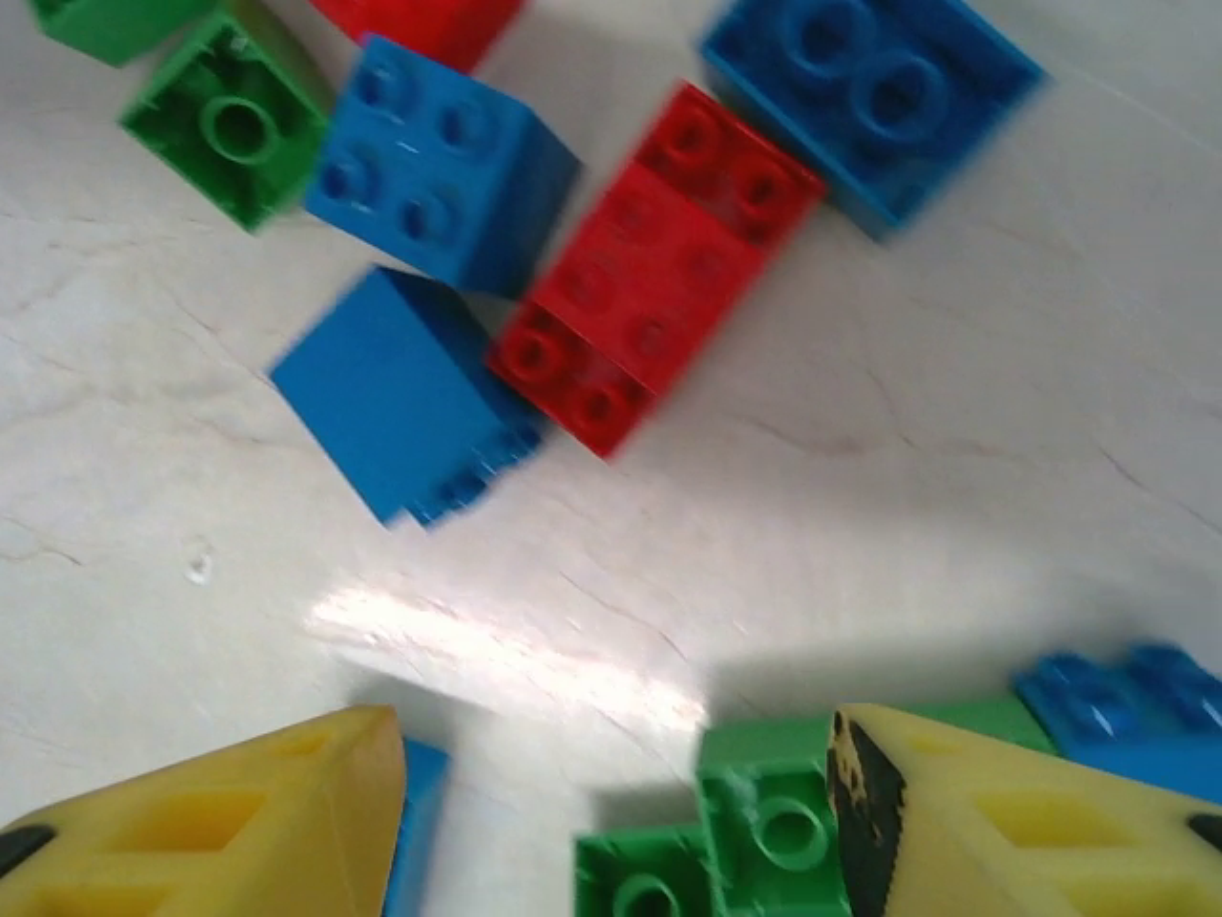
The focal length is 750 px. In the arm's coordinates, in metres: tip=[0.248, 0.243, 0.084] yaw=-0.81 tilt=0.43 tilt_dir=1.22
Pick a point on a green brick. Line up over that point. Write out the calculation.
Green brick: pixel (772, 830)
Going straight down, the gripper lands at: (678, 596)
Offset right in the image ~ 0.021 m
Offset up in the image ~ -0.041 m
Image right, in the arm's axes = (cos(yaw), sin(yaw)) = (cos(-0.81), sin(-0.81)) = (0.689, -0.724)
Image up, in the arm's axes = (-sin(yaw), cos(yaw)) = (0.724, 0.689)
Move = offset right * image right + offset up * image up = 0.021 * (0.689, -0.724) + (-0.041) * (0.724, 0.689) = (-0.015, -0.043) m
Target = tip + move = (0.248, 0.243) + (-0.015, -0.043) = (0.233, 0.200) m
Length of the move = sqrt((-0.015)**2 + (-0.043)**2) = 0.046 m
Lined up to begin with (within 0.02 m)? 0.046 >= 0.02, so no
